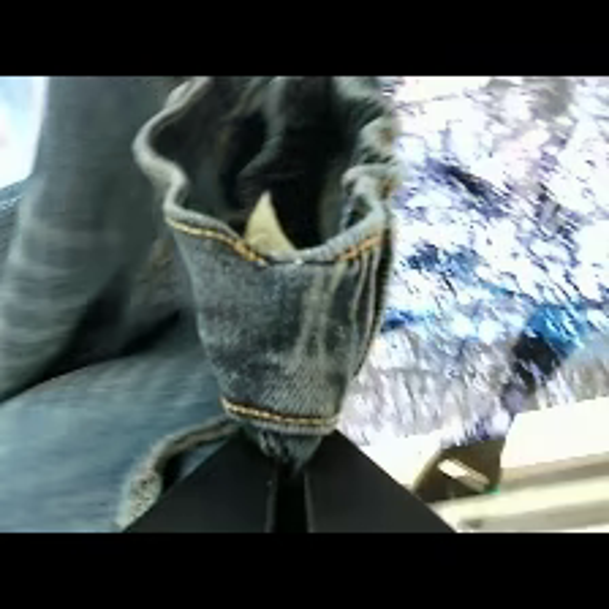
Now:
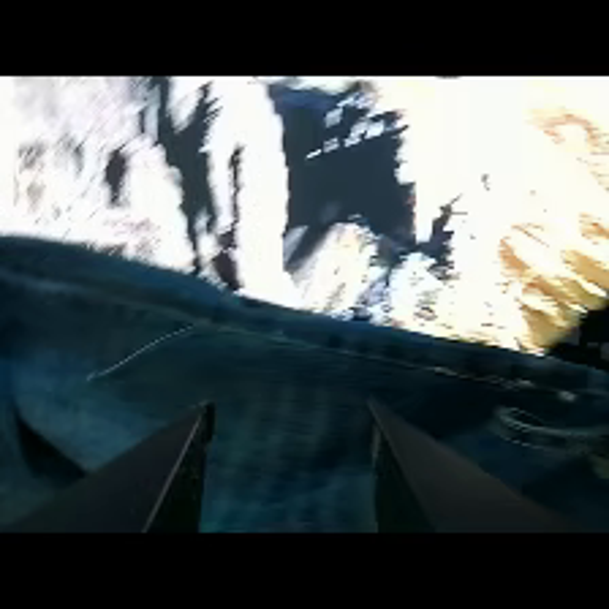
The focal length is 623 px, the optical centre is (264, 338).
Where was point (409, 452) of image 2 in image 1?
on the gripper
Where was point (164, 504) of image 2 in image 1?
on the gripper
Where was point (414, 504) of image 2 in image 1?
on the gripper
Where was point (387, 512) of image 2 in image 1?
on the gripper
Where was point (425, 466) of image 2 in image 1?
on the gripper
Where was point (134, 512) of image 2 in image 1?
on the gripper
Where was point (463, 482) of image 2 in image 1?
on the gripper
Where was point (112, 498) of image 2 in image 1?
on the gripper
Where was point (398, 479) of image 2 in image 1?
on the gripper
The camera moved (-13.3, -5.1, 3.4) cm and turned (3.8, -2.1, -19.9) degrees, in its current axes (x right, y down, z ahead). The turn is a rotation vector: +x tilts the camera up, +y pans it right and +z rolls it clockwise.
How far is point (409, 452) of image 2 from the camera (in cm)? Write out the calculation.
Same point in image 1: it moves with the camera, so can't triangulate
Depth by eye ~ 13.1 cm
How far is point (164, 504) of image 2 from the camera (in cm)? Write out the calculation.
Same point in image 1: it moves with the camera, so can't triangulate
Depth by eye ~ 12.2 cm
